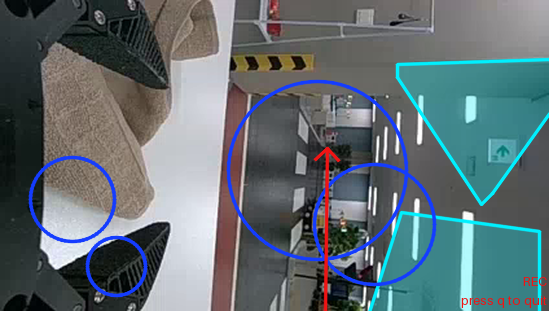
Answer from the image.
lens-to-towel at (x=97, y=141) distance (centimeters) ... 27
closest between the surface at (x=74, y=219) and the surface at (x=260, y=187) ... surface at (x=74, y=219)
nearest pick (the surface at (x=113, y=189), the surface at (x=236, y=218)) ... surface at (x=113, y=189)
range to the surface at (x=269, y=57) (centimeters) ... 227
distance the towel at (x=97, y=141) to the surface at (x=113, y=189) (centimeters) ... 5
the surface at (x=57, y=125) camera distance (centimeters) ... 23
